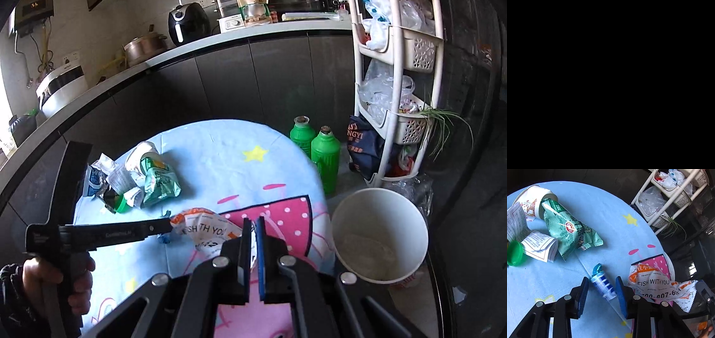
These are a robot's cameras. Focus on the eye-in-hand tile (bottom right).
Operator: Depth reading at the worktop seen at (527, 284)? (Unit: mm) A rough figure will do. Format: JSON
Robot: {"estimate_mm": 85}
Operator: From where the camera sits, does the small blue-striped wrapper seen at (603, 286) lie nearer than pixel (667, 275)? Format: JSON
Robot: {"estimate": true}
Operator: Tell me which of pixel (537, 295) and pixel (624, 327) is more distant from the lens. Format: JSON
Robot: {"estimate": "pixel (624, 327)"}
Operator: What distance is pixel (645, 192) from the camera at? (Unit: mm) A rough figure will do. Format: JSON
Robot: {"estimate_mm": 718}
Operator: How far back from the lens is pixel (533, 295)? (Unit: mm) A rough figure will do. Format: JSON
Robot: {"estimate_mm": 84}
